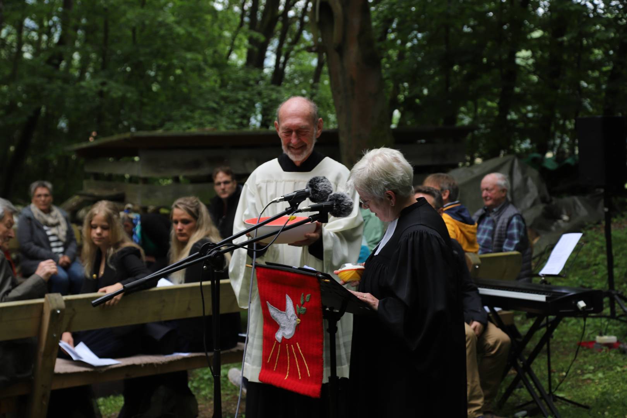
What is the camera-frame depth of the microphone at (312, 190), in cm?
290.0
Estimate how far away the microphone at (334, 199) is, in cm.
284.6
